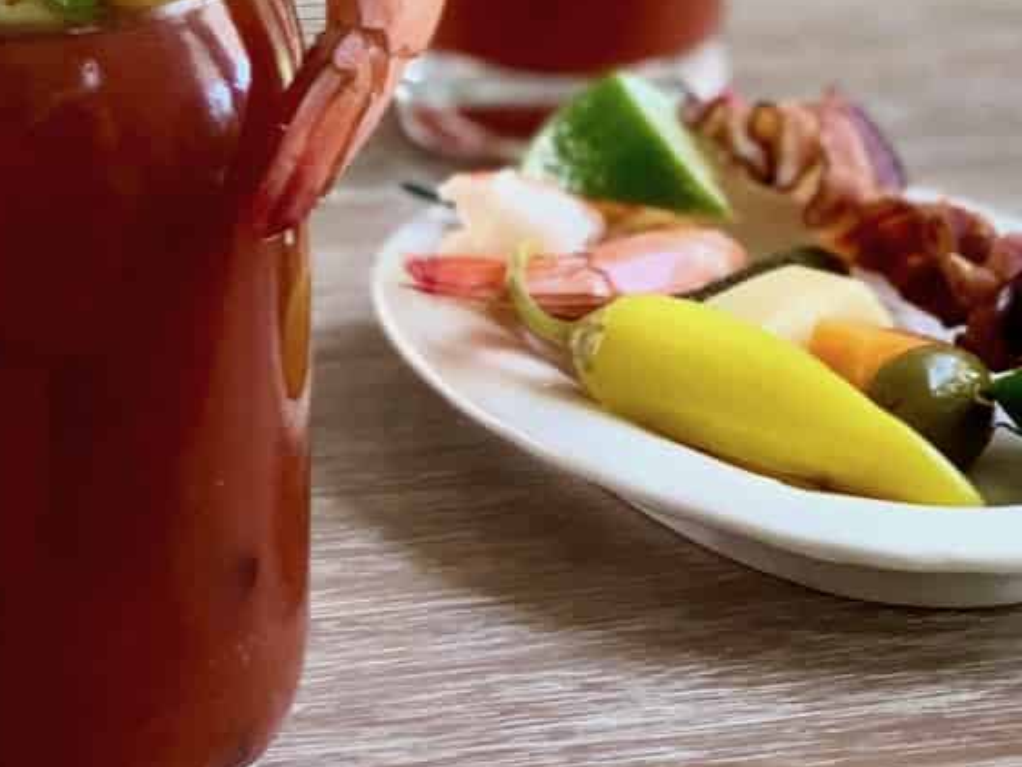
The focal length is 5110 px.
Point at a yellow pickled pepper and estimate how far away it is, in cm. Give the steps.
Position in the image: (746, 395)
Endpoints: (510, 288), (979, 497)
Size in pixels = sqrt((979 - 510)**2 + (497 - 288)**2) = 513 px
True size ~ 7.1 cm
Depth = focal length * true size / size in pixels = 5110 * 7.1 / 513 = 70.7 cm
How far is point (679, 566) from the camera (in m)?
0.712
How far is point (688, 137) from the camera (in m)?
0.820
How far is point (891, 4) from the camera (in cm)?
96.2
